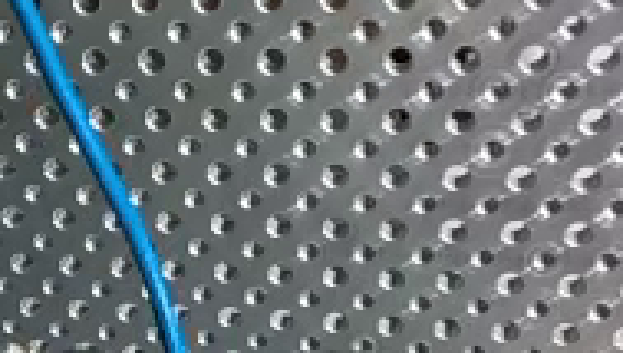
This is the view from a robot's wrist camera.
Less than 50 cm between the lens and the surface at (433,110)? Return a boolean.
true
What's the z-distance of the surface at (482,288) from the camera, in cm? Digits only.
35.5
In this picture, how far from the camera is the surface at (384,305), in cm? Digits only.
36.1
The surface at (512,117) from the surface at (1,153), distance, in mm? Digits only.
176
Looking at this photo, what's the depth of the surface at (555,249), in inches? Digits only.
13.6
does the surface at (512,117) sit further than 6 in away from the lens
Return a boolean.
true
